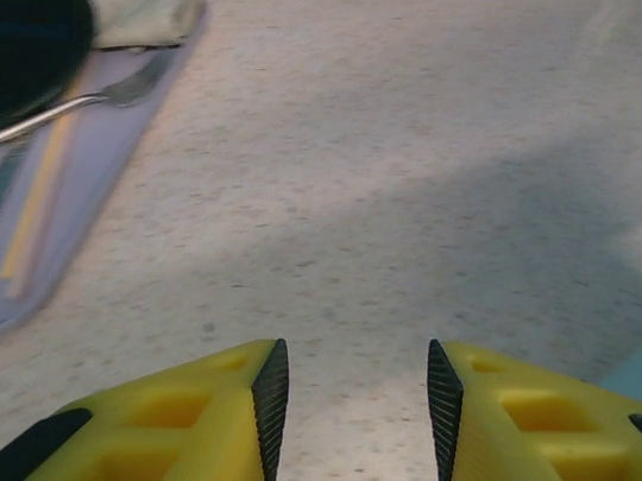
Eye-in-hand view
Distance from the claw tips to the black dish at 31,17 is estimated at 14.6in.
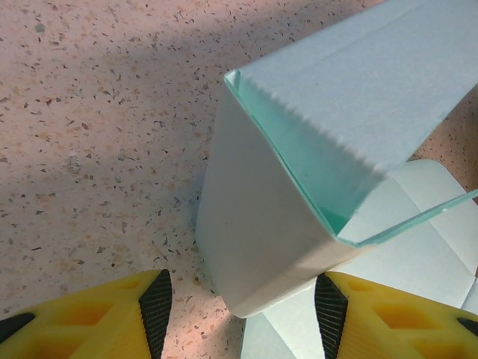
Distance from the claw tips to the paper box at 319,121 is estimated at 2.3in.
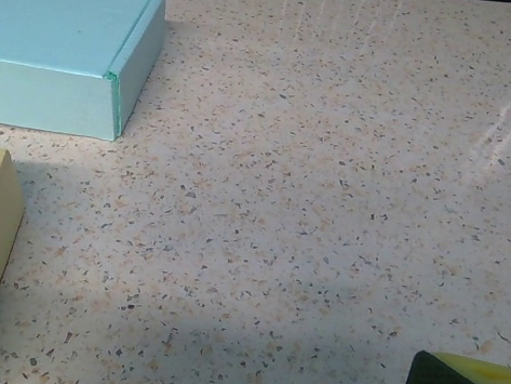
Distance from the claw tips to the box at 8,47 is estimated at 8.2in.
